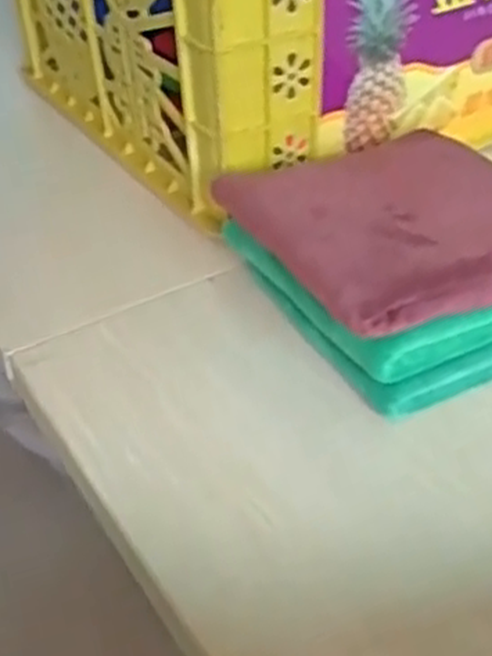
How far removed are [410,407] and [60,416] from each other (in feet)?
0.62

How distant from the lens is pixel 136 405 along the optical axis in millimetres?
511

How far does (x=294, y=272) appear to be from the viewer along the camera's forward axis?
1.572 ft

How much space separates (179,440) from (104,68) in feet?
1.13

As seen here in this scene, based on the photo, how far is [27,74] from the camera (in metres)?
0.87

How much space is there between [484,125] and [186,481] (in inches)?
16.48

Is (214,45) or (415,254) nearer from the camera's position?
(415,254)

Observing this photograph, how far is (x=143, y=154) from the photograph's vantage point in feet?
2.32

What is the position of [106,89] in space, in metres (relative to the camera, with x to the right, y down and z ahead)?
(-0.113, -0.192, 0.715)

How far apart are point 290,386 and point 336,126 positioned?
0.709ft

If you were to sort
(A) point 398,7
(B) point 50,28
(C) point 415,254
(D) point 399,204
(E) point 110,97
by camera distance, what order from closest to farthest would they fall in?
(C) point 415,254 → (D) point 399,204 → (A) point 398,7 → (E) point 110,97 → (B) point 50,28

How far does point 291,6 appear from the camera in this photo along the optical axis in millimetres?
553

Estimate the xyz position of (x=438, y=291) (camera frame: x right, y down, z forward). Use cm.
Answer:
(9.8, -1.8, 45.3)

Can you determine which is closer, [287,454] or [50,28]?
[287,454]

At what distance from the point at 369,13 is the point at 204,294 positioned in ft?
0.72

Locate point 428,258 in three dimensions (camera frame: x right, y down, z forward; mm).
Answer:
(93, -35, 453)

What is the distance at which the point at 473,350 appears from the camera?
48.5 centimetres

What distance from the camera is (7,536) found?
2037mm

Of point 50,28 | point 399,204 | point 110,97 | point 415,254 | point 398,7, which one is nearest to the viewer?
point 415,254

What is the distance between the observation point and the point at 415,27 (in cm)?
61.9

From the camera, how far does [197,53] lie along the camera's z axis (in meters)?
0.55

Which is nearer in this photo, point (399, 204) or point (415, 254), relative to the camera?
point (415, 254)

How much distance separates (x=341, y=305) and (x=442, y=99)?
11.77 inches
